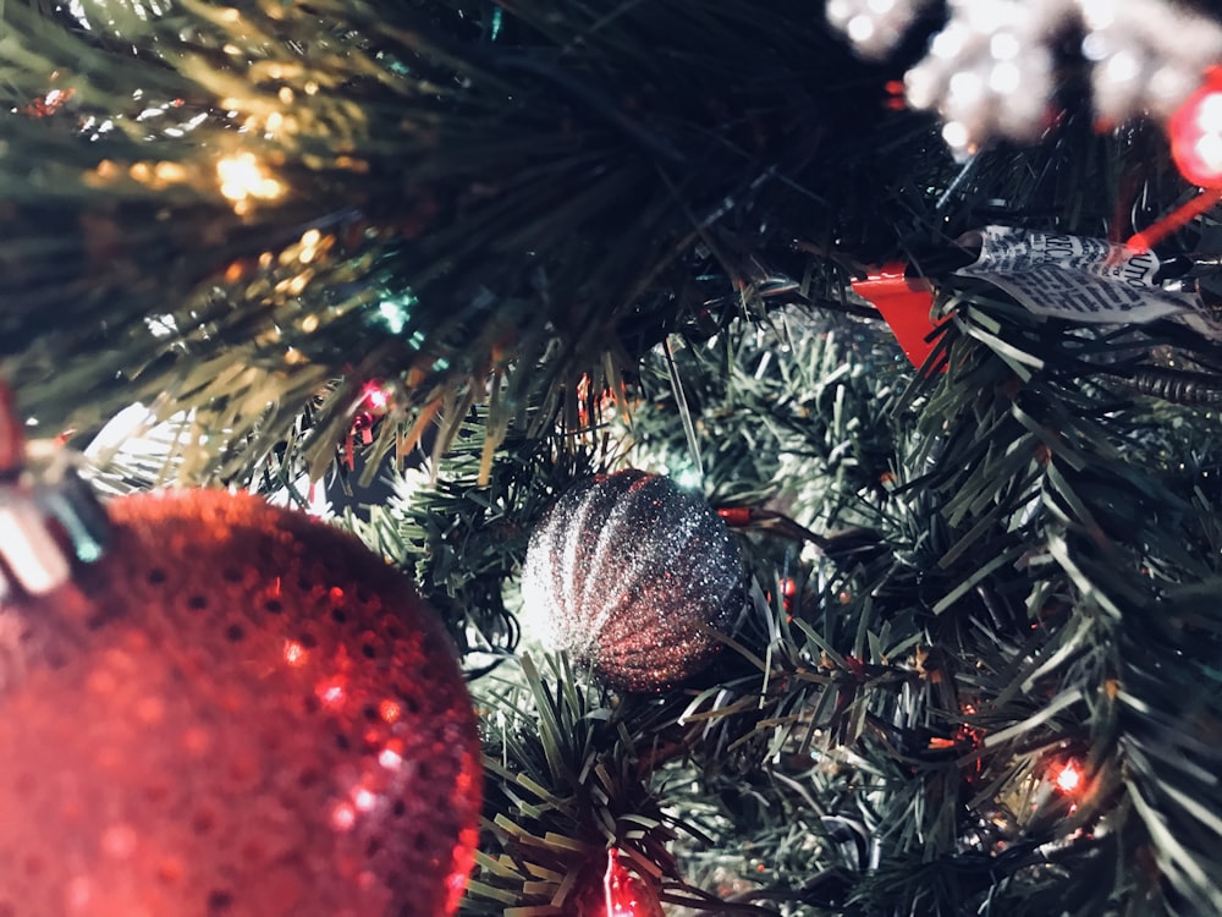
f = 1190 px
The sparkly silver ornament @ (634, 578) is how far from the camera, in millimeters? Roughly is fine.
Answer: 317 mm
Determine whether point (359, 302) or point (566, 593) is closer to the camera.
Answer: Point (359, 302)
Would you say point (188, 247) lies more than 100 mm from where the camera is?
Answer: Yes
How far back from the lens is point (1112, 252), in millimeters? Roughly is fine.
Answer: 242 mm
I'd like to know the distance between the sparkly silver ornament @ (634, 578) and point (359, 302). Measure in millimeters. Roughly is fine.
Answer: 133 mm
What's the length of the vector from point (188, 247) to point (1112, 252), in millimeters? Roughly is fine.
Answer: 177 mm
